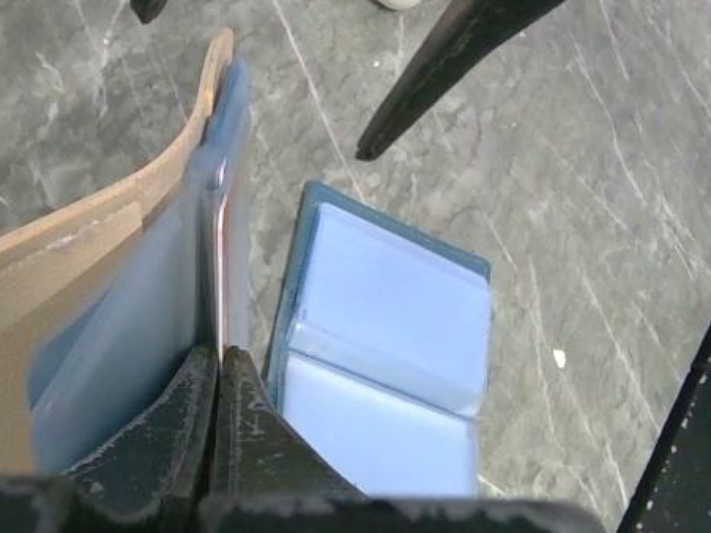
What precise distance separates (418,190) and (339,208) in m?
0.061

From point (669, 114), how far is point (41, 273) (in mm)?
518

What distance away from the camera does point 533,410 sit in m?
0.345

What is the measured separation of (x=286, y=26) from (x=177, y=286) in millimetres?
262

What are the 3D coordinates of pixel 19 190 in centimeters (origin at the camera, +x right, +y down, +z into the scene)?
(-12.6, -2.9, 24.1)

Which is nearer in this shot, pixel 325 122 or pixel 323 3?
pixel 325 122

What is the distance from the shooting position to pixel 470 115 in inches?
15.80

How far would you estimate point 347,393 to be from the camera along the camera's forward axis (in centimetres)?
27.6

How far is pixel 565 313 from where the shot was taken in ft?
1.262

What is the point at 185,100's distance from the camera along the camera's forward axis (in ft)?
0.979

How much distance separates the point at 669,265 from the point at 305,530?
465 millimetres

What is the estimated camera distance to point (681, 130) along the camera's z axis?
0.527m

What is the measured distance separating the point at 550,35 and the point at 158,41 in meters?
0.286

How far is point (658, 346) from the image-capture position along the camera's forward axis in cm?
41.8

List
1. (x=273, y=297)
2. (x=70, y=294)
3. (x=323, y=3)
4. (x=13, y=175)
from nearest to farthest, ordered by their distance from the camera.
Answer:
(x=70, y=294), (x=13, y=175), (x=273, y=297), (x=323, y=3)

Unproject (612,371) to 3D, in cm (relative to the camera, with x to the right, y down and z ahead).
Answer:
(13.6, 5.7, 38.8)

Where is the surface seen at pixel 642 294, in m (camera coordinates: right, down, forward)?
(0.166, 0.017, 0.427)

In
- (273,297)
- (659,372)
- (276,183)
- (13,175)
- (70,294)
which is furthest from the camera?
(659,372)

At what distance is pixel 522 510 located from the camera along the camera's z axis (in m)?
0.035

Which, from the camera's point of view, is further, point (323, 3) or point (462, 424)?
point (323, 3)

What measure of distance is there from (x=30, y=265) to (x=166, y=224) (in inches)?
0.95

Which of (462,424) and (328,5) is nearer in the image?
(462,424)

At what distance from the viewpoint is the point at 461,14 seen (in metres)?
0.141
